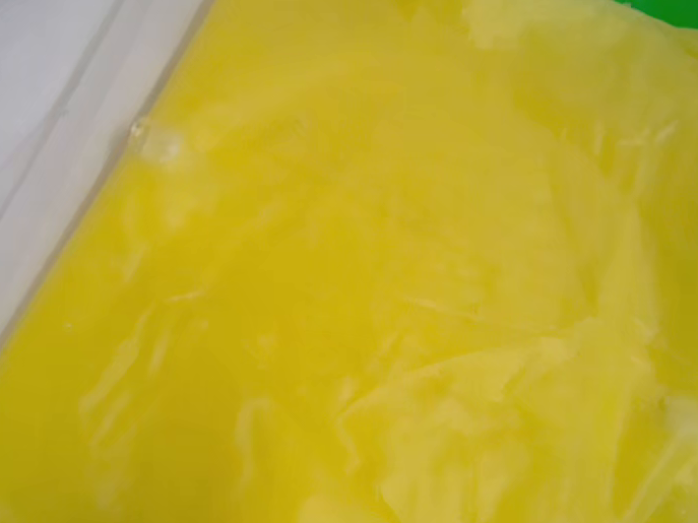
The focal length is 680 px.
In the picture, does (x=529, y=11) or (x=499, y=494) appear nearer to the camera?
(x=499, y=494)

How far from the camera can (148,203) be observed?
183 millimetres

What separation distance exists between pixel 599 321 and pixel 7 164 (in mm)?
172

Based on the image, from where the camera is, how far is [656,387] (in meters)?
0.21

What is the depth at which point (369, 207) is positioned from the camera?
0.666ft

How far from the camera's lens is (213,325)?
0.18 m

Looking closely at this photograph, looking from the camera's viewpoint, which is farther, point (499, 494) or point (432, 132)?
point (432, 132)

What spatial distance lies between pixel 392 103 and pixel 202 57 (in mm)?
61

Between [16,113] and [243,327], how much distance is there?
8.4 centimetres

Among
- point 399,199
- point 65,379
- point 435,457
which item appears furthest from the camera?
point 399,199

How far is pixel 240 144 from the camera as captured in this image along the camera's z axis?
0.20 metres

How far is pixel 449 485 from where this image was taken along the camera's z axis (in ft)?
0.59

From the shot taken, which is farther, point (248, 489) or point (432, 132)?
point (432, 132)

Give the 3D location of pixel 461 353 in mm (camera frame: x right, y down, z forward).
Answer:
(29, 23, 194)

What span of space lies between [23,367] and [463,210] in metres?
0.13

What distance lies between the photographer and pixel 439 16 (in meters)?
0.24

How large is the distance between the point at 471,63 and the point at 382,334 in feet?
0.32

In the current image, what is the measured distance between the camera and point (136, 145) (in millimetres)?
186

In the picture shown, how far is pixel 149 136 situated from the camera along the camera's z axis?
0.18 metres

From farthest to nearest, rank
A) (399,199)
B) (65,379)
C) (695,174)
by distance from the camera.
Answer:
(695,174)
(399,199)
(65,379)

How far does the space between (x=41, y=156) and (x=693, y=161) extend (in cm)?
20.6

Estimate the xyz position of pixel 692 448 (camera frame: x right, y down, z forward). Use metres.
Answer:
(0.091, 0.048, 0.209)

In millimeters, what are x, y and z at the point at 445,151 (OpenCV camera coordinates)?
(28, -32, 218)
